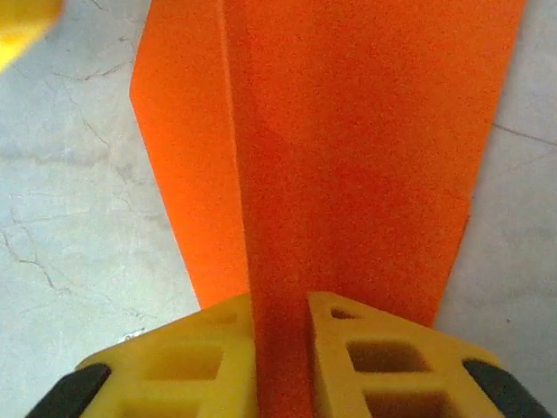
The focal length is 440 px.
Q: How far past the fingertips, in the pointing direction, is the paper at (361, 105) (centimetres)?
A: 2.0 centimetres more.
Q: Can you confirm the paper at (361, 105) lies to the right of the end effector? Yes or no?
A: Yes.
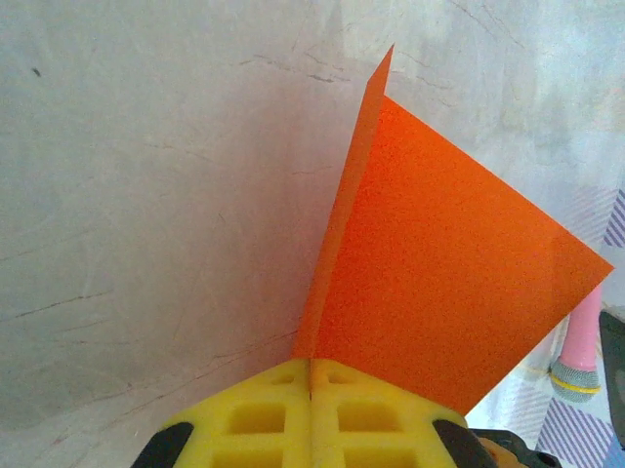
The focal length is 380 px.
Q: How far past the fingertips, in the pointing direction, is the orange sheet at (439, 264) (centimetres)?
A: 5.9 centimetres more.
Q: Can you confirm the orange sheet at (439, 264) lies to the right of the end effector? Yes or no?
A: Yes.
